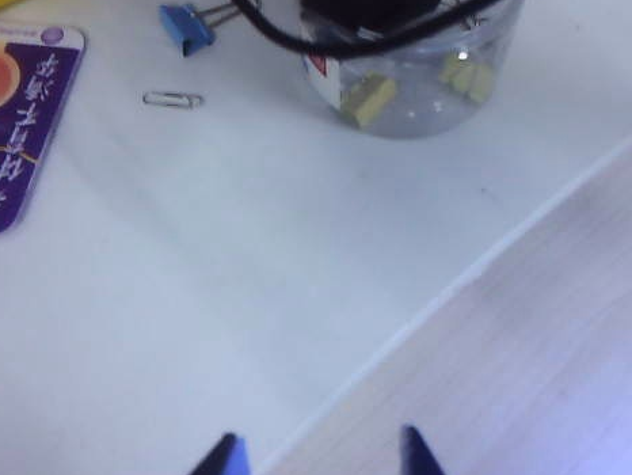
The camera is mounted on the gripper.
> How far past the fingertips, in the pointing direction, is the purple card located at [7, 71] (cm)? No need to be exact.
22cm
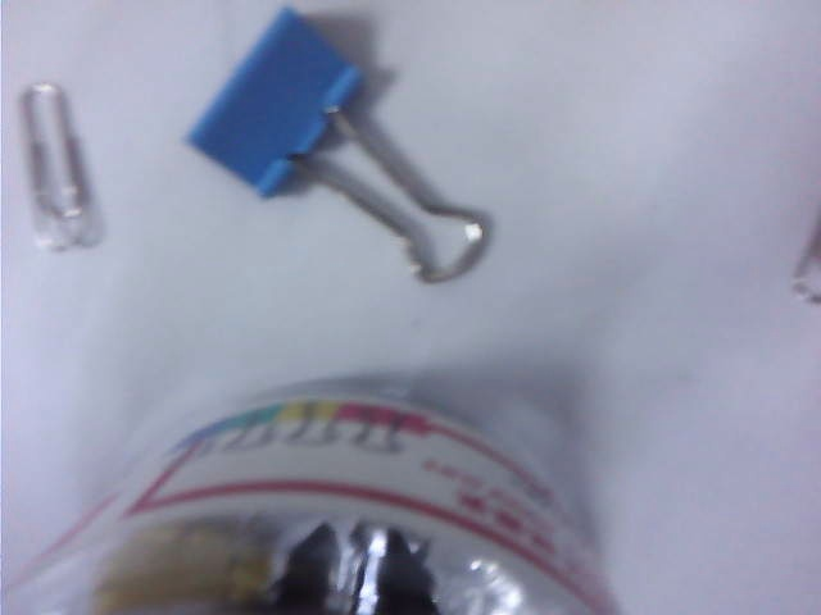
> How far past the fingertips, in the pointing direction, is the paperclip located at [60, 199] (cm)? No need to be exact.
3cm
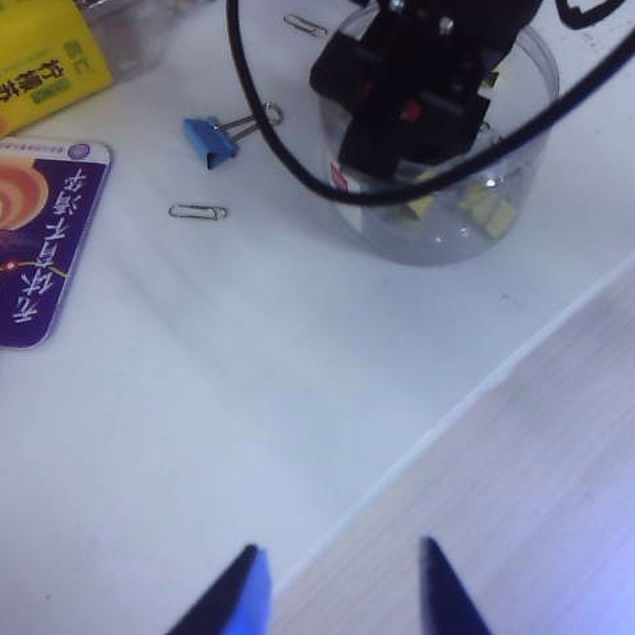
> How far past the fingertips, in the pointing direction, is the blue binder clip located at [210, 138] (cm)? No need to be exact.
24cm
